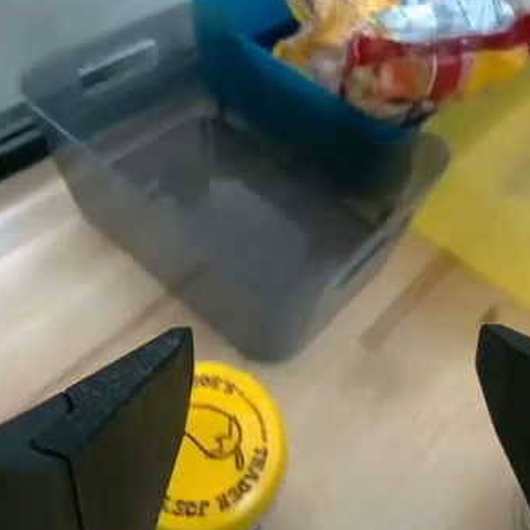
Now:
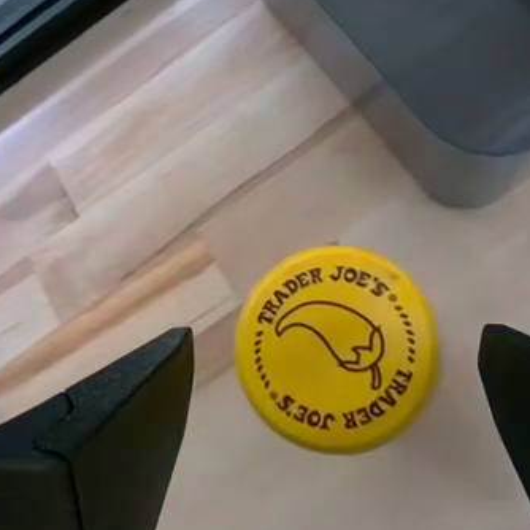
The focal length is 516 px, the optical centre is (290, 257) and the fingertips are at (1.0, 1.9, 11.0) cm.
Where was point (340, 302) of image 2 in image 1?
[200, 401]
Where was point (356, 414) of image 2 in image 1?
[227, 495]
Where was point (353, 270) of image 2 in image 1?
[207, 378]
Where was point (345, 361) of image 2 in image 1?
[210, 450]
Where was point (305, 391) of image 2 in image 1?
[180, 487]
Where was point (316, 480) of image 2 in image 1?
out of view
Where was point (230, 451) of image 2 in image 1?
out of view
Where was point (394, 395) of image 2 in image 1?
[256, 471]
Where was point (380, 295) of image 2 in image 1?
[231, 394]
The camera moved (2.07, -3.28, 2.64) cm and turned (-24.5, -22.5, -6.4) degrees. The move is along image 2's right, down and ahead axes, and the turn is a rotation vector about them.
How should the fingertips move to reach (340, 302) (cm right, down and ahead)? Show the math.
Same point in image 1: (200, 401)
Lens distortion: small
With the camera's turn undone = (200, 401) rotated by (24.5, 22.5, 6.4) degrees = (405, 175)
Parallax in y = 175 - 302 = -127 px
Pixels from centre = 175 - 257 = -82 px
Depth = (focal length · move down - pixels from centre · move ahead) / parallax = (516 · (-3.28) - (-82) · 2.64) / (-127) = (-1692.48 - (-216.48)) / (-127) = -1476 / (-127) = 11.6 cm
Right of the camera = (x - centre x) · depth / focal length = (340 - 290) · 11.6 / 516 = 1.1 cm
Down from the camera = (y - centre y) · depth / focal length = (302 - 257) · 11.6 / 516 = 1.0 cm
From the fingertips = (right, down, depth) - fingertips = (1.1, 1.0, 11.6) - (1.0, 1.9, 11.0) = (0.1, -0.9, 0.6) cm
Between the fingers? maybe
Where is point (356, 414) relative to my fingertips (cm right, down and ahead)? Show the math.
Same point in image 1: (227, 495)
Lens distortion: small
With the camera's turn undone = (227, 495) rotated by (24.5, 22.5, 6.4) degrees = (420, 263)
Parallax in y = 263 - 414 = -151 px
Pixels from centre = 263 - 257 = 6 px
Depth = (focal length · move down - pixels from centre · move ahead) / parallax = (516 · (-3.28) - 6 · 2.64) / (-151) = (-1692.48 - 15.84) / (-151) = -1708.32 / (-151) = 11.3 cm
Right of the camera = (x - centre x) · depth / focal length = (356 - 290) · 11.3 / 516 = 1.4 cm
Down from the camera = (y - centre y) · depth / focal length = (414 - 257) · 11.3 / 516 = 3.4 cm
From the fingertips = (right, down, depth) - fingertips = (1.4, 3.4, 11.3) - (1.0, 1.9, 11.0) = (0.4, 1.5, 0.3) cm
Between the fingers? maybe
